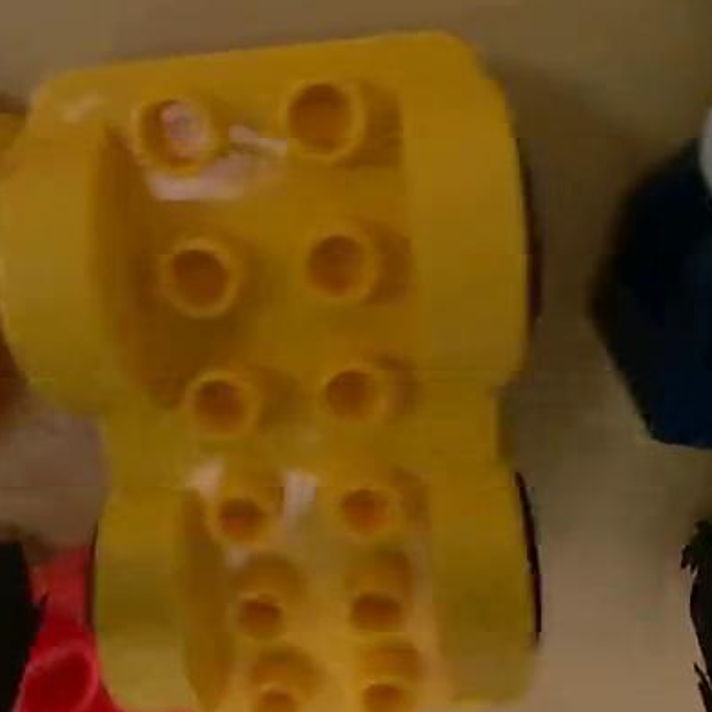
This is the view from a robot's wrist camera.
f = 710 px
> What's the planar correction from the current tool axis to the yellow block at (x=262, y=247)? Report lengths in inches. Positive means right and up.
[-0.5, 1.7]
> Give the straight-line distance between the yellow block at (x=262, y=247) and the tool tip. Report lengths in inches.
1.8
